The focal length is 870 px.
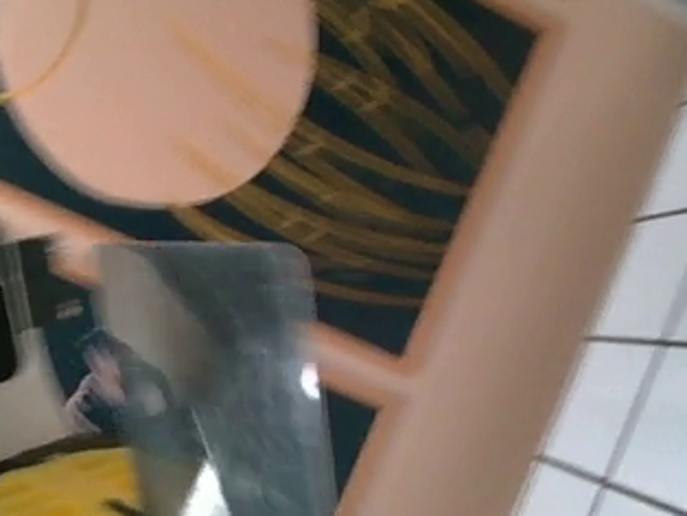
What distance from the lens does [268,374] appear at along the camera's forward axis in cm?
9.7

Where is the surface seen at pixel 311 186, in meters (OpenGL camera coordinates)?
(-0.026, 0.057, -0.721)

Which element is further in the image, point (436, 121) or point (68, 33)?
point (436, 121)

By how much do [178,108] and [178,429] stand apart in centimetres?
61.2

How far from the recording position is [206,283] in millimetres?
104

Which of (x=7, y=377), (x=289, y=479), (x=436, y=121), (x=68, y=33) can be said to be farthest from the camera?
(x=436, y=121)

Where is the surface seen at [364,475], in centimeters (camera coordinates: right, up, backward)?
(1.7, -18.2, -70.8)

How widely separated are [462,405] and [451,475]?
6.0cm

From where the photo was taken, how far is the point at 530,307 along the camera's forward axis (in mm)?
739

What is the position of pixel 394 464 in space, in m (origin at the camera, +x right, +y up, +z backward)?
(0.043, -0.173, -0.712)

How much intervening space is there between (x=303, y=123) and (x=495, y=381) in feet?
0.879

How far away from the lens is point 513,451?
2.325 feet

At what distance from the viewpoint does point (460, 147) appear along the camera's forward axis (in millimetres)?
746

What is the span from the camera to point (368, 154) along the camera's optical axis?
28.79 inches

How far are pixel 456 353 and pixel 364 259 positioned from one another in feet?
0.363

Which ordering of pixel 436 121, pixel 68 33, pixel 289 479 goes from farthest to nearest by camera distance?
pixel 436 121 > pixel 68 33 > pixel 289 479

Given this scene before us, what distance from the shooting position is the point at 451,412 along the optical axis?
723 millimetres

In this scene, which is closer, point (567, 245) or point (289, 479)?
point (289, 479)

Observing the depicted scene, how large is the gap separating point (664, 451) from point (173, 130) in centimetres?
43.7

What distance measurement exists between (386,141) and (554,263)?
0.177m

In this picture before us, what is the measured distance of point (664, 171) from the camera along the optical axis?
68.1cm

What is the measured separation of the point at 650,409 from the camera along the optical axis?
21.64 inches
